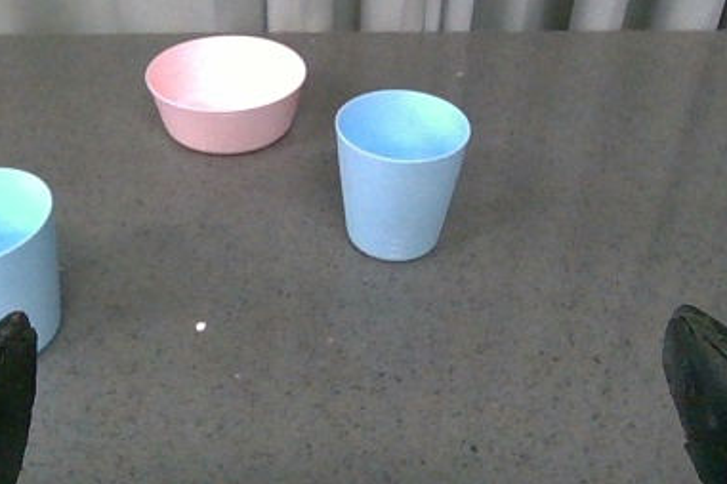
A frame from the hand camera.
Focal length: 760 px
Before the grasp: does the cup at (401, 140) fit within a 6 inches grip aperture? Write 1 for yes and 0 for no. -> 1
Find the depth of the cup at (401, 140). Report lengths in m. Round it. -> 0.48 metres
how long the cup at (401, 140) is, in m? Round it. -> 0.10 metres
